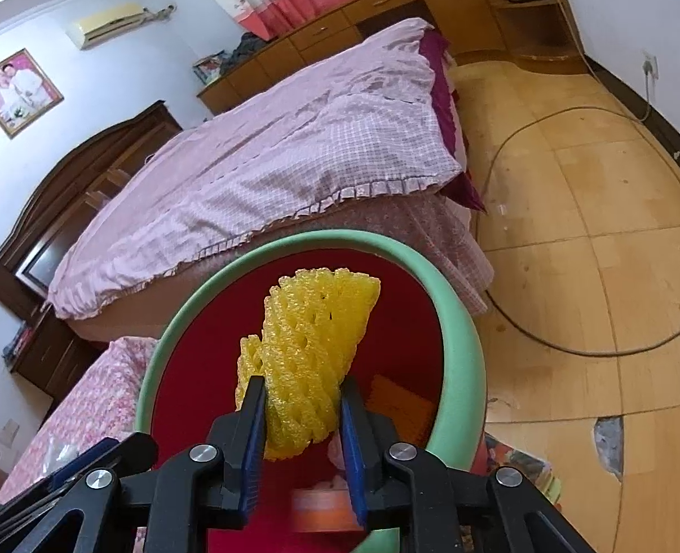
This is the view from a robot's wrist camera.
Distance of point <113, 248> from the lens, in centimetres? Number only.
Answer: 119.7
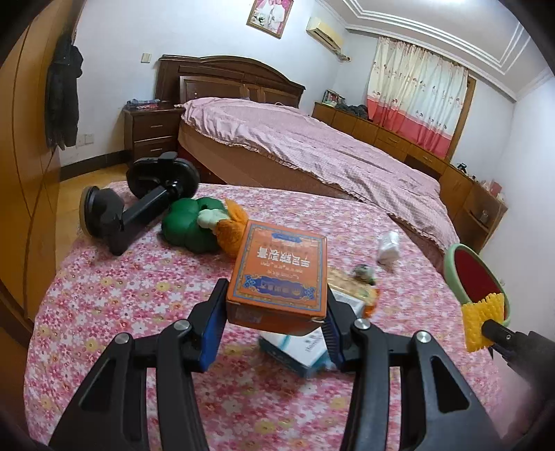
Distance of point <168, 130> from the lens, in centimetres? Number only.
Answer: 137.5
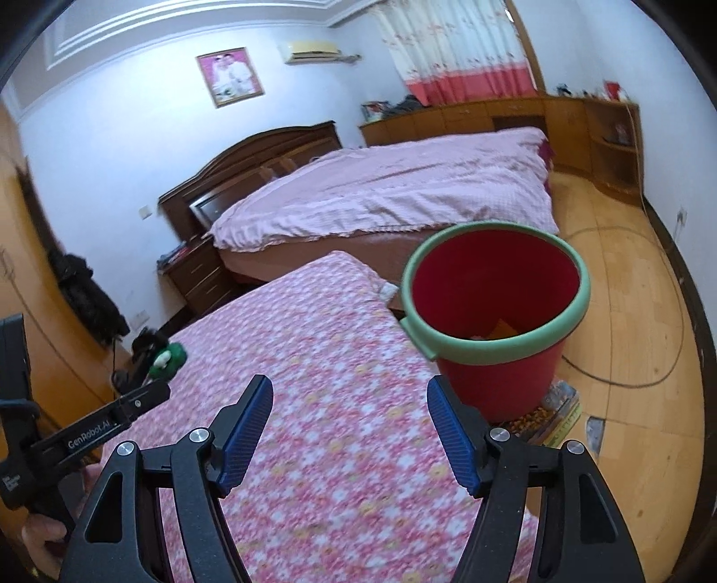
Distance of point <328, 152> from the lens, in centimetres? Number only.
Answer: 265.8
